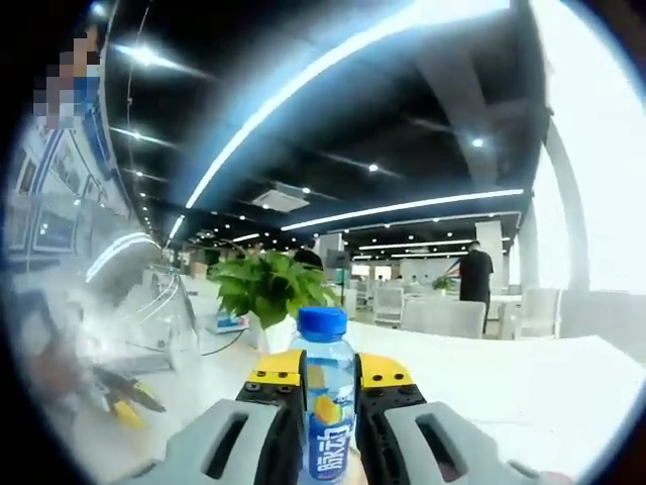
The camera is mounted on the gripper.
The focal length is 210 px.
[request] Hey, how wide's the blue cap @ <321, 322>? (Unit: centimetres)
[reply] The real width of the blue cap @ <321, 322> is roughly 2.6 centimetres.
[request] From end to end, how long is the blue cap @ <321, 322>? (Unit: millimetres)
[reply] The overall length of the blue cap @ <321, 322> works out to 37 millimetres.
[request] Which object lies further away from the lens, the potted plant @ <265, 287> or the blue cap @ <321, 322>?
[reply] Of the potted plant @ <265, 287> and the blue cap @ <321, 322>, the camera is farther from the potted plant.
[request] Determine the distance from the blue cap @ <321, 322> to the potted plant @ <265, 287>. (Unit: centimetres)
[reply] The 3D distance between the blue cap @ <321, 322> and the potted plant @ <265, 287> comes to 43.4 centimetres.
